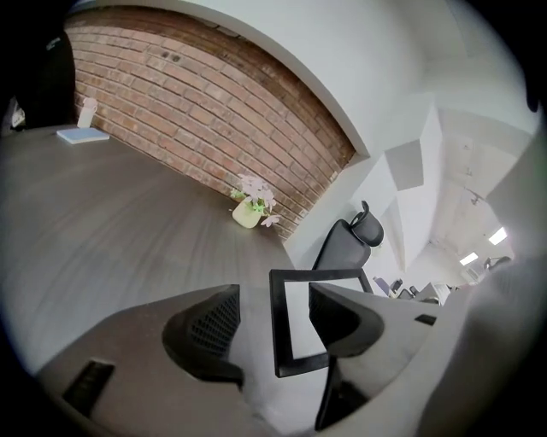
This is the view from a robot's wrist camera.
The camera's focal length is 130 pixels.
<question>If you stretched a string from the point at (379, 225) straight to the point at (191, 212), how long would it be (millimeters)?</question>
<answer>935mm.</answer>
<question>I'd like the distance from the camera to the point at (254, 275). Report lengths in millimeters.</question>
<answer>312mm.</answer>
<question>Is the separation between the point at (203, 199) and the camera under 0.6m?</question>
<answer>Yes.</answer>
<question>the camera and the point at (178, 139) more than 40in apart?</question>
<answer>No.</answer>
